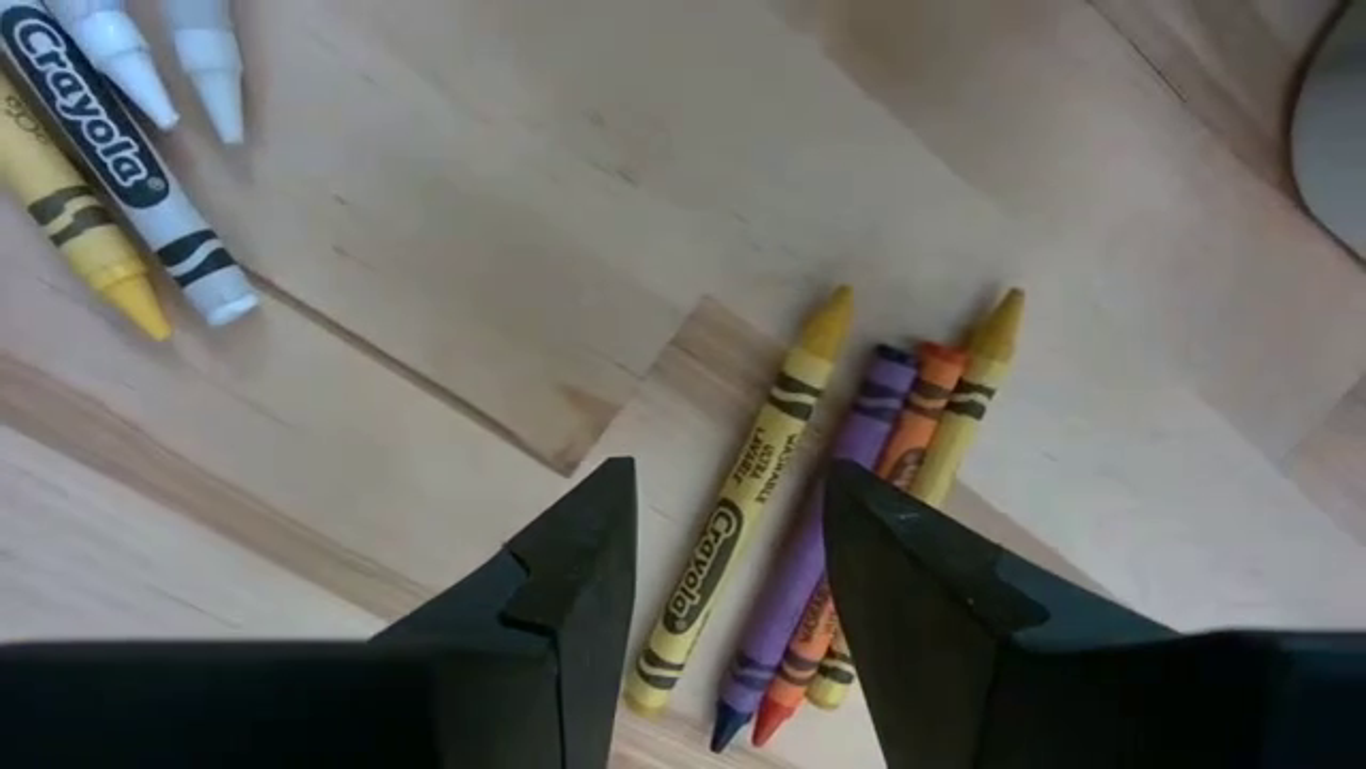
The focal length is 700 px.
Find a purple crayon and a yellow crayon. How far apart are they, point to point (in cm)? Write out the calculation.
Purple crayon: pixel (888, 377), depth ≈ 12.8 cm
Yellow crayon: pixel (784, 415), depth ≈ 12.7 cm
Gap across the image ≈ 2.1 cm
Depth gap = 12.8 - 12.7 = 0.1 cm
Straight-line distance = sqrt(gap across the image^2 + depth gap^2) = sqrt(2.1^2 + 0.1^2) = 2.1 cm
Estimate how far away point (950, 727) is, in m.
0.069
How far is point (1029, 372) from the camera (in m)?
0.138
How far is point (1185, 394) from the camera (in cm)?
14.4
